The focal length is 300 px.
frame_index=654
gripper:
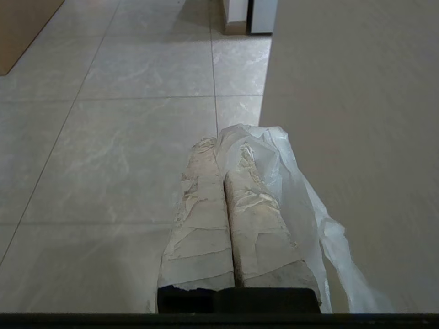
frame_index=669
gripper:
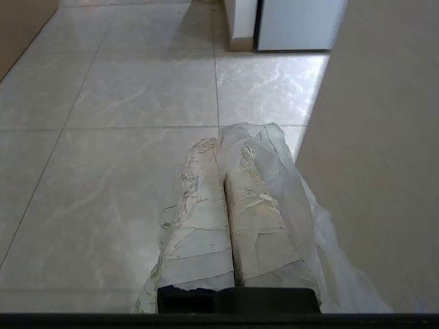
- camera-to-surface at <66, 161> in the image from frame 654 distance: 99.1 cm
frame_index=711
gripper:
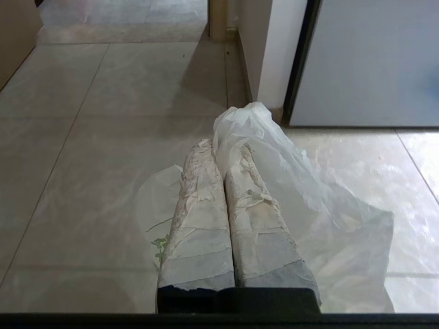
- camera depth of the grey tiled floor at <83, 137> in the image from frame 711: 105.9 cm
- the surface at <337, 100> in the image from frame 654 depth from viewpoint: 25.3 cm
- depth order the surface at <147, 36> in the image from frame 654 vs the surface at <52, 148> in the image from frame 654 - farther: The surface at <147, 36> in the image from frame 654
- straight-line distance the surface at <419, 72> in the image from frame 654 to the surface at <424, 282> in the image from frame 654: 10.7 cm
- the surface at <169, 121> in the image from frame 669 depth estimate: 113.3 cm
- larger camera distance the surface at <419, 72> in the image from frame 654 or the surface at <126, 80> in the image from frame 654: The surface at <126, 80> in the image from frame 654
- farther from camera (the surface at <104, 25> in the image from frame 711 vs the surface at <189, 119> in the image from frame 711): The surface at <104, 25> in the image from frame 711
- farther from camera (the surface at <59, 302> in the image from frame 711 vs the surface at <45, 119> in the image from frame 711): The surface at <45, 119> in the image from frame 711
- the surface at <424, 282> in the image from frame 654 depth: 15.8 cm
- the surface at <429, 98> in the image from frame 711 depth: 102.8 cm
